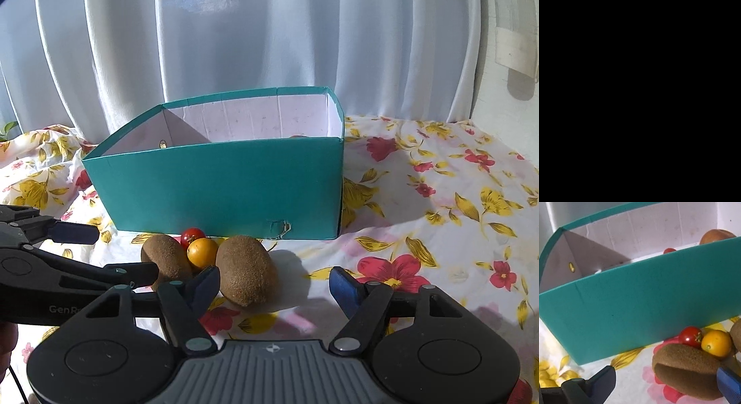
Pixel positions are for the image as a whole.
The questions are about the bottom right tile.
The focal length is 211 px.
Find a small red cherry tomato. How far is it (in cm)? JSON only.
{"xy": [690, 335], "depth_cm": 21.3}
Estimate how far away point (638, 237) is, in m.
0.354
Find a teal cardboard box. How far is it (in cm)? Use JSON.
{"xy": [653, 307], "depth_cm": 20.1}
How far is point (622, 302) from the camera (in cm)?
18.8
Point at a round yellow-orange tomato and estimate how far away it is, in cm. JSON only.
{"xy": [717, 343], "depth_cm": 20.0}
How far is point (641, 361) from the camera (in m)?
0.228
